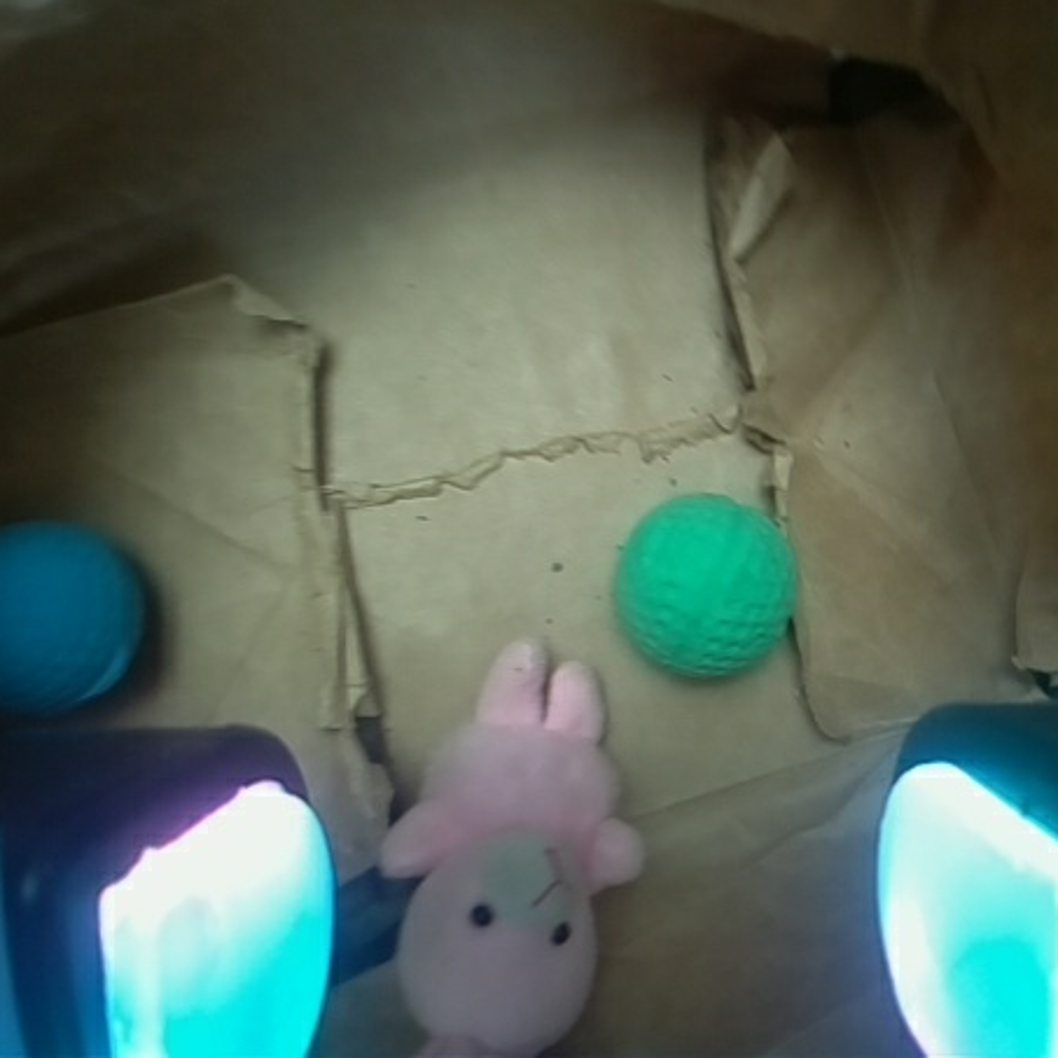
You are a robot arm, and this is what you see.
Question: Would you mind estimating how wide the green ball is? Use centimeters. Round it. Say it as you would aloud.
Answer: Four centimetres.

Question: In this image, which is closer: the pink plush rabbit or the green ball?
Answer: The pink plush rabbit.

